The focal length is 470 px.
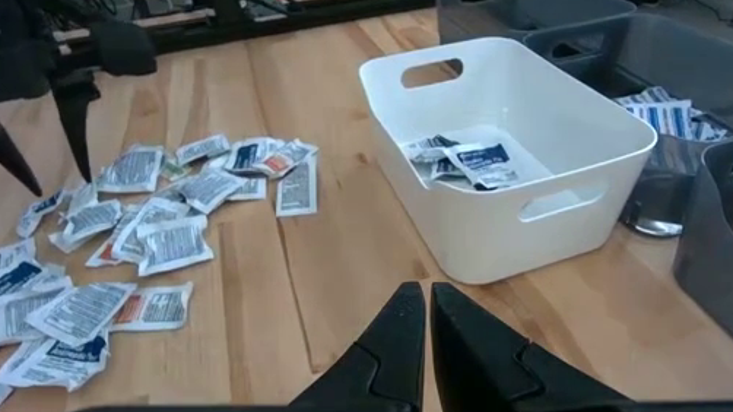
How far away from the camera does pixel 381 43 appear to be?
64.4cm

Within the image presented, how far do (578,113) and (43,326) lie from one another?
0.374 metres

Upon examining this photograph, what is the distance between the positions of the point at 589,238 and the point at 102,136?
47.1 centimetres

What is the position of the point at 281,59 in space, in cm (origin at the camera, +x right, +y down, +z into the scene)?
(-10.9, -18.9, 63.1)

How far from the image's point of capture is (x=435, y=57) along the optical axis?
1.311 ft

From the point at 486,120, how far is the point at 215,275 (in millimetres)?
271

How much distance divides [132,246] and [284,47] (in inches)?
15.88

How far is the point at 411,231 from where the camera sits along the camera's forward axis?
1.133 feet

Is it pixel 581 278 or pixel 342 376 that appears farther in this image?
pixel 581 278

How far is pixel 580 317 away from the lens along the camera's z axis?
27.2 cm

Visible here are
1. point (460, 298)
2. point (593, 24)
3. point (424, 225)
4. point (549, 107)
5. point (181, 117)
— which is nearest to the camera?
point (460, 298)

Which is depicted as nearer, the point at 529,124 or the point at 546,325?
the point at 546,325

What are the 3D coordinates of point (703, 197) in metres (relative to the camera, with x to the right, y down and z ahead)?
(0.178, -0.004, 0.243)

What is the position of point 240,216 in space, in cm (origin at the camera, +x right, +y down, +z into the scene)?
(-9.8, 0.9, 37.7)

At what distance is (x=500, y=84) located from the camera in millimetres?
420

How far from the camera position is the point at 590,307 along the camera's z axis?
0.908ft

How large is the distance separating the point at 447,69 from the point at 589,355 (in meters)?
0.336

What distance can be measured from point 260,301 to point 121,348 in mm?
84

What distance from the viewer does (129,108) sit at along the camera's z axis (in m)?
0.552

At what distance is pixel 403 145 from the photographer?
422 mm

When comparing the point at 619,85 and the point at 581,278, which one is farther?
the point at 619,85

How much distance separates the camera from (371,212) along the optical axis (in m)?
0.366

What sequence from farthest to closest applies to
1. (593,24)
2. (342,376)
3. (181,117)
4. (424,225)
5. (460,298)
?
(181,117), (593,24), (424,225), (460,298), (342,376)
